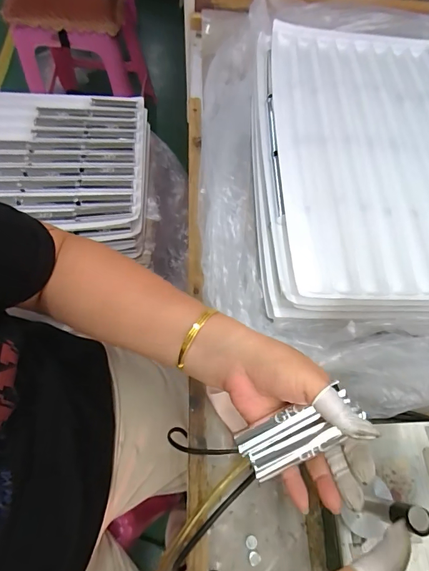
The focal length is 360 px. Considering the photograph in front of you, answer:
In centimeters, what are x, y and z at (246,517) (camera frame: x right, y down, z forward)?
(3.3, 22.7, 36.5)

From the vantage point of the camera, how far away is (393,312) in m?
0.370

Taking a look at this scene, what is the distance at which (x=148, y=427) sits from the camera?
1.563 ft

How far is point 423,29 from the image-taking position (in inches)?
20.62

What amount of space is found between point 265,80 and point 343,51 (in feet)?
0.463

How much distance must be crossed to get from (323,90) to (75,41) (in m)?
0.874

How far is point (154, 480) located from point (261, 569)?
0.175 meters

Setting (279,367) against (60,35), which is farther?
(60,35)

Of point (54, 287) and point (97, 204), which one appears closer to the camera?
point (54, 287)

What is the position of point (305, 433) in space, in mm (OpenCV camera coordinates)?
(70, 112, 275)

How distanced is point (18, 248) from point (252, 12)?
21.55 inches

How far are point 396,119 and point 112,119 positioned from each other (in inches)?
20.52

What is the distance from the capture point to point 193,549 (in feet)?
1.085

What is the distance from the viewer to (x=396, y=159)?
0.417 m

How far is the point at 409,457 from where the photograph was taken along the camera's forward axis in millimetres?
344

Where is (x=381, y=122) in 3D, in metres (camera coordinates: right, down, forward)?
(0.216, -0.211, 0.441)

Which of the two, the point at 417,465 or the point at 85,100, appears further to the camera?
the point at 85,100

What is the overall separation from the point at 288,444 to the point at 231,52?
0.615 metres

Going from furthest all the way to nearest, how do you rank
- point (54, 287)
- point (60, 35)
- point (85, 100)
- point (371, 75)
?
point (60, 35)
point (85, 100)
point (371, 75)
point (54, 287)

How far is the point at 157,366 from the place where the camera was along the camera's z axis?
51.5 centimetres

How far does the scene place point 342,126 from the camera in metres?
0.434

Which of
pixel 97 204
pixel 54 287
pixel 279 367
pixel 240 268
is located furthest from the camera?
pixel 97 204

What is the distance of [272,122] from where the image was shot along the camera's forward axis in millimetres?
458
